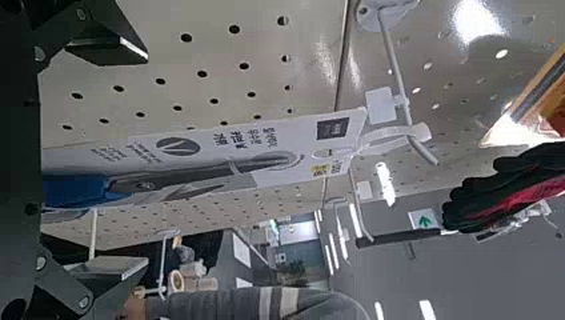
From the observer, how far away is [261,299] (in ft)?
2.63

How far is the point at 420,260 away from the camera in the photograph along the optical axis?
277.6 cm

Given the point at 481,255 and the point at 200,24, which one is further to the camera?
the point at 481,255

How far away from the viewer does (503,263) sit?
205.3 cm

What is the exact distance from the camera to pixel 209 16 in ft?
0.53

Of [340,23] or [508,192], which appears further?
[508,192]

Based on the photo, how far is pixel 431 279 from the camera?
2646 mm

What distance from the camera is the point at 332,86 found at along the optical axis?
0.23 meters

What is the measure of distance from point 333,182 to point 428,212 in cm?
257.2

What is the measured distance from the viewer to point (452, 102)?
27.3 cm

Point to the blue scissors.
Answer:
(200, 175)

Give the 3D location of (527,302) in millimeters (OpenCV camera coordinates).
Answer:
(1596, 914, 1891)

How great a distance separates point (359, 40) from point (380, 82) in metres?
0.05

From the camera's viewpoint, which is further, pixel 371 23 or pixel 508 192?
pixel 508 192

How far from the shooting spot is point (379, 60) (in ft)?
0.69

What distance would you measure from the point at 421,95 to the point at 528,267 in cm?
233.9

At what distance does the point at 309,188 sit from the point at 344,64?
22.8cm

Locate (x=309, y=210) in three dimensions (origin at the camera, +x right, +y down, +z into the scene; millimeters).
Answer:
(44, 81, 501)
